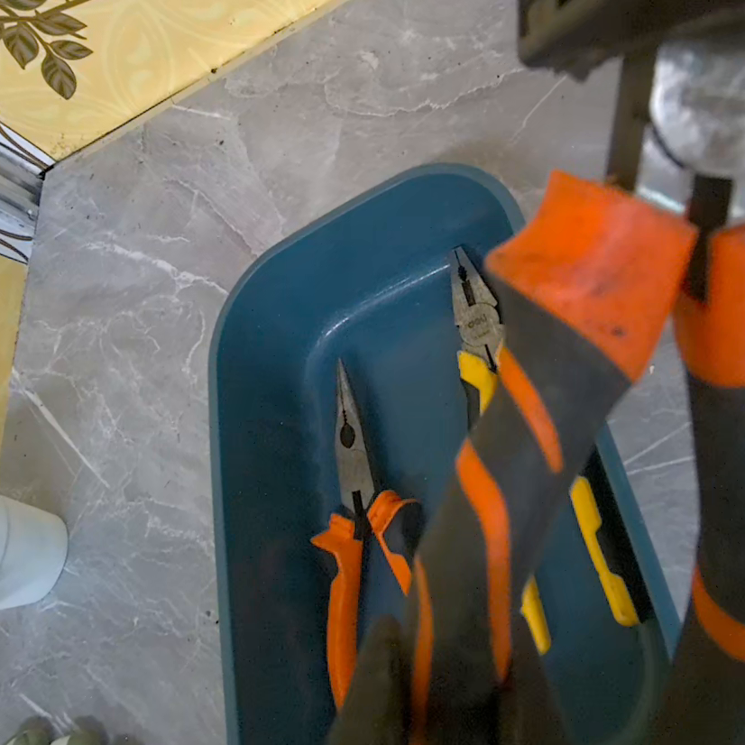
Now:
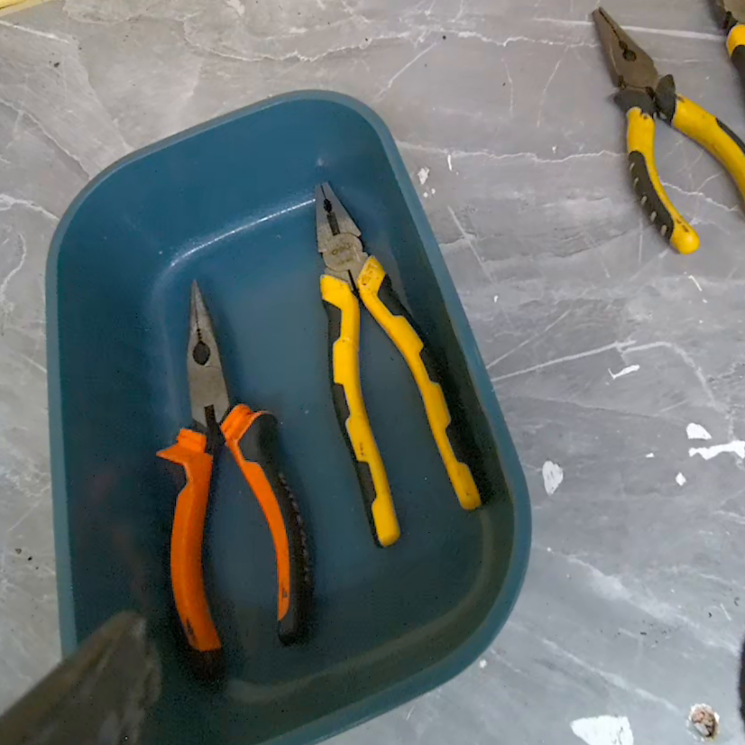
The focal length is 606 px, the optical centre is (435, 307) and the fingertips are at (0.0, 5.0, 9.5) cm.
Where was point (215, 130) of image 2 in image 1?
[351, 211]
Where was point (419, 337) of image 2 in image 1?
[562, 424]
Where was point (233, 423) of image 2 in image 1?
[378, 511]
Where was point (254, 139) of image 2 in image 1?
[388, 213]
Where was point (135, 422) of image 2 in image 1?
[294, 499]
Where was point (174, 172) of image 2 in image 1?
[319, 252]
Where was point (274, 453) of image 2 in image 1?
[418, 544]
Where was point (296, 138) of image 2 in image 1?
[427, 208]
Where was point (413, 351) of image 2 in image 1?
[555, 440]
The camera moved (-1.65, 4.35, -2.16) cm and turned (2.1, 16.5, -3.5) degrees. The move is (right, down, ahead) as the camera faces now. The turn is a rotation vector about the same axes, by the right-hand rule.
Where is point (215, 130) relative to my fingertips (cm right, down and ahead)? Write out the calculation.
In image 1: (351, 211)
Lens distortion: small
Corrected for the turn = (351, 211) rotated by (-2.1, -16.5, 3.5) degrees = (167, 216)
Parallax in y = 216 − 130 = 86 px
Pixels from centre = 216 − 307 = -91 px
Depth = (focal length × move down − pixels from centre × move ahead) ÷ parallax = (606 × 4.35 − (-91) × (-2.16)) ÷ 86 = (2636.1 − 196.56) ÷ 86 = 2439.54 ÷ 86 = 28.4 cm
Right of the camera ≈ -10.4 cm
Down from the camera ≈ -7.8 cm
From the fingertips = (right, down, depth) − fingertips = (-10.4, -7.8, 28.4) − (0.0, 5.0, 9.5) = (-10.4, -12.8, 18.9) cm
Between the fingers? no
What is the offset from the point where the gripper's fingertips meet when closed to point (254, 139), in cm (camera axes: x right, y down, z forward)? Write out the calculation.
In image 1: (388, 213)
Lens distortion: small
Corrected for the turn = (388, 213) rotated by (-2.1, -16.5, 3.5) degrees = (210, 222)
Parallax in y = 222 − 139 = 83 px
Pixels from centre = 222 − 307 = -85 px
Depth = (focal length × move down − pixels from centre × move ahead) ÷ parallax = (606 × 4.35 − (-85) × (-2.16)) ÷ 83 = (2636.1 − 183.6) ÷ 83 = 2452.5 ÷ 83 = 29.5 cm
Right of the camera ≈ -8.9 cm
Down from the camera ≈ -7.7 cm
From the fingertips = (right, down, depth) − fingertips = (-8.9, -7.7, 29.5) − (0.0, 5.0, 9.5) = (-8.9, -12.7, 20.0) cm
Between the fingers? no
